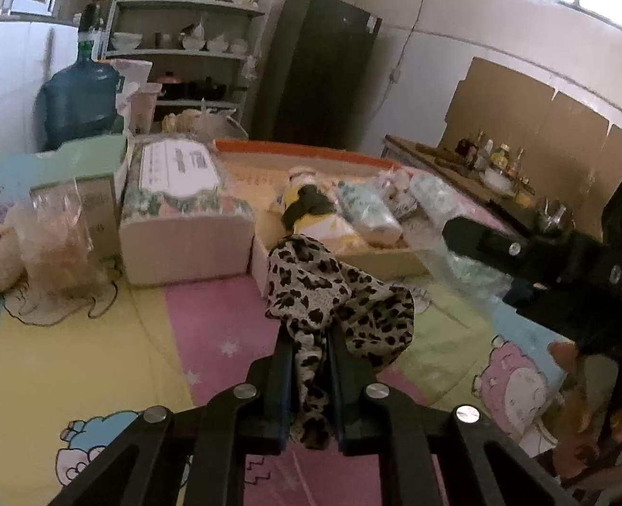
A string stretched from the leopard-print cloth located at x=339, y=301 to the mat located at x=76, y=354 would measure 14.7 centimeters.
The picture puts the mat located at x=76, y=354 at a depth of 11.7 centimeters.
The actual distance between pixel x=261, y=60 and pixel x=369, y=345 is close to 224.1 centimeters.
